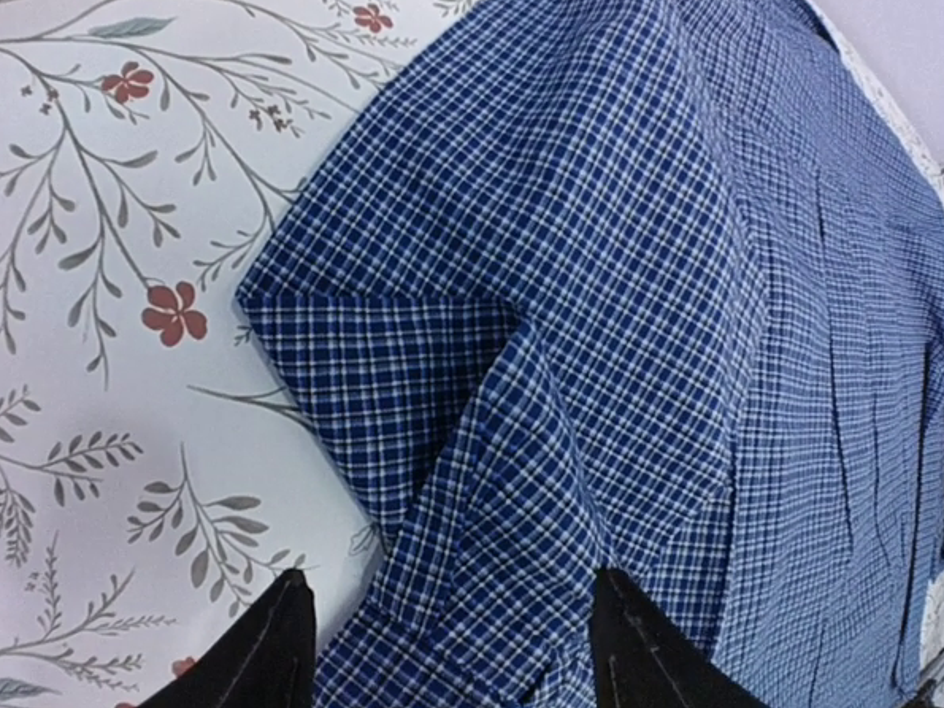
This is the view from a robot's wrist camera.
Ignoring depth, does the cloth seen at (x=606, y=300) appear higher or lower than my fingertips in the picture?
higher
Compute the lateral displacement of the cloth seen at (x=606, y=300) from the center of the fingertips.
right: 5.1 cm
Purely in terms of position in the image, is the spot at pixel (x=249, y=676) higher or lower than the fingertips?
lower
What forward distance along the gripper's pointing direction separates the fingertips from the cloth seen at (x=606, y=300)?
9.9 cm
